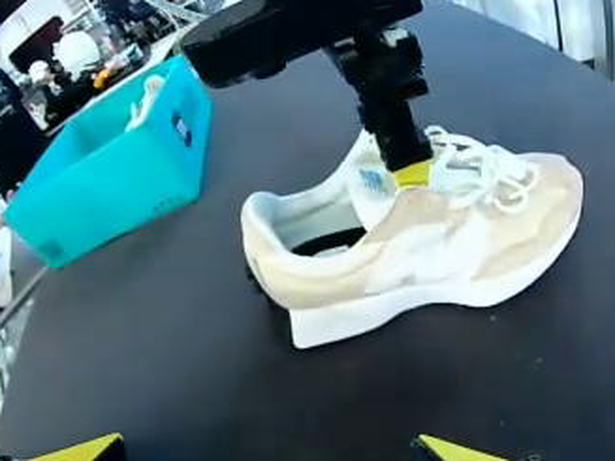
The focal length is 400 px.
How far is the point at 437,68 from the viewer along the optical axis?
0.592 metres

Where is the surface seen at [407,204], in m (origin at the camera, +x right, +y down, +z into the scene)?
(0.062, -0.017, 0.242)

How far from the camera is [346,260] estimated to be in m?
0.256

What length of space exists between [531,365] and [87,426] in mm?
410

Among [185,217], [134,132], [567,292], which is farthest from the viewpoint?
[185,217]

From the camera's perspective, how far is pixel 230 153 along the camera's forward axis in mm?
610

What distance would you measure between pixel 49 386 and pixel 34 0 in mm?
7088

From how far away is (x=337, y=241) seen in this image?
0.326 meters

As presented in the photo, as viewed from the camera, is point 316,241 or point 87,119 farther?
point 87,119

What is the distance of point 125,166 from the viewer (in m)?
0.489

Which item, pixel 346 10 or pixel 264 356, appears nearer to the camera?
pixel 346 10

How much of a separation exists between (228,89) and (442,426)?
0.809 meters

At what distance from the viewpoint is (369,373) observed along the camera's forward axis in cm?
28.0

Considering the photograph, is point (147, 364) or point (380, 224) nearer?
point (380, 224)

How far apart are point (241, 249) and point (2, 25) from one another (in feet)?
23.989

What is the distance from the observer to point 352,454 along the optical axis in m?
0.238

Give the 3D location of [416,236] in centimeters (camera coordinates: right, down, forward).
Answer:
(7.0, 0.2, 25.1)

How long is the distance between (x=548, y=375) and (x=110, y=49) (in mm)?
5629

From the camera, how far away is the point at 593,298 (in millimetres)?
253

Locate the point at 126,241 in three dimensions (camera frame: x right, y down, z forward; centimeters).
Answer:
(-26.4, 1.1, 54.4)

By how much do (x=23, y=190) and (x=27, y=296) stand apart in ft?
3.340

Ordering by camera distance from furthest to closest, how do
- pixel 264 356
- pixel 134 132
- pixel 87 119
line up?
pixel 87 119
pixel 134 132
pixel 264 356

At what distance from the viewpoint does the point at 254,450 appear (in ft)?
0.857
